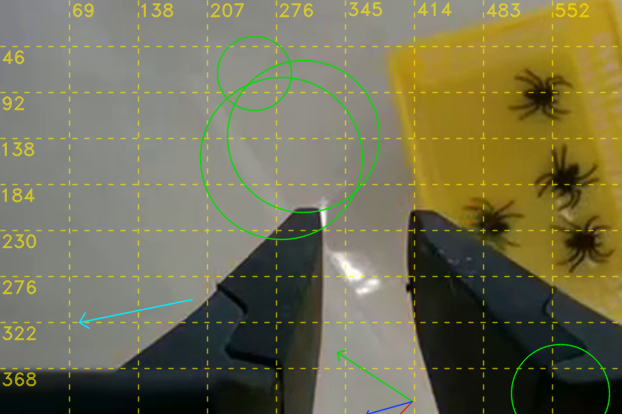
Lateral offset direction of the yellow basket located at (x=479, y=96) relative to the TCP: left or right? Right.
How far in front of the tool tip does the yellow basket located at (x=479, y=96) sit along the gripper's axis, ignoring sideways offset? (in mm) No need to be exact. About 238 mm.
